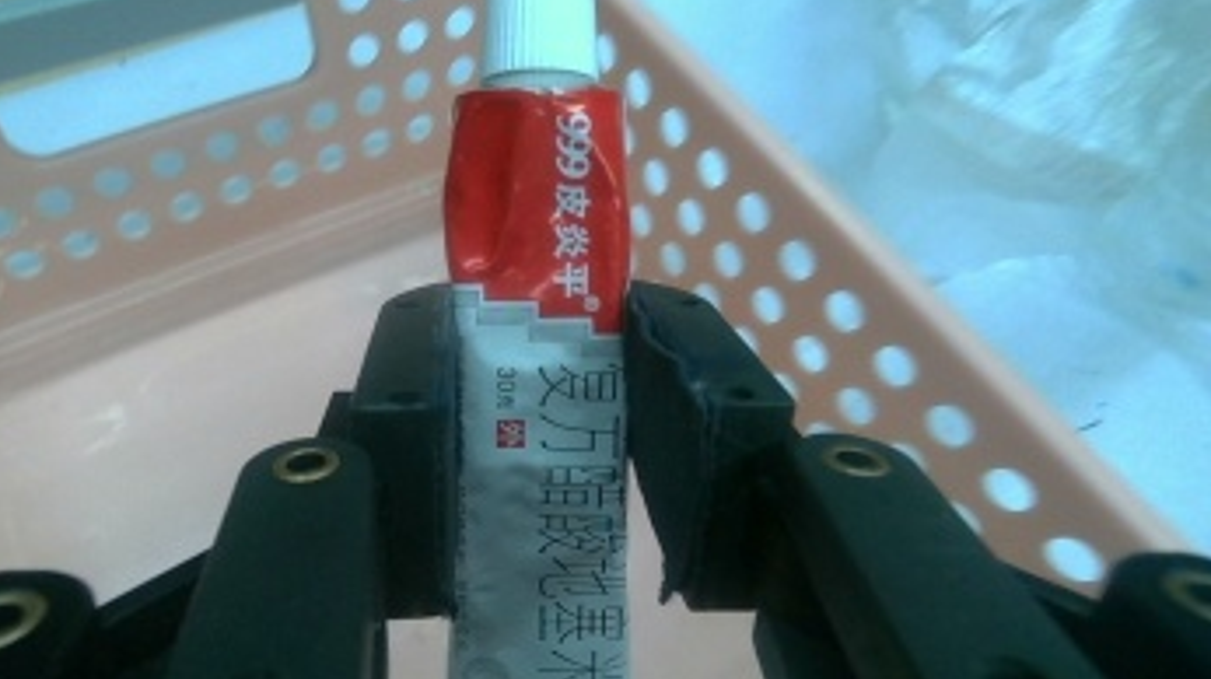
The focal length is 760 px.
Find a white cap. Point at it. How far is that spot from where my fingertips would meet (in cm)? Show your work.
Where the fingertips would meet: at (534, 366), depth ≈ 10.8 cm
White cap: at (547, 50), depth ≈ 8.8 cm
Forward = object depth - fingertip depth = 8.8 - 10.8 = -2.0 cm
Right of the fingertips ≈ 0.1 cm
Down from the fingertips ≈ -3.6 cm
Straight-line distance = √(forward² + right² + down²) = √((-2.0)² + 0.1² + (-3.6)²) = 4.1 cm
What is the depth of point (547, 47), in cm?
8.8
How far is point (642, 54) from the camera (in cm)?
17.8
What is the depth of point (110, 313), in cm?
22.1
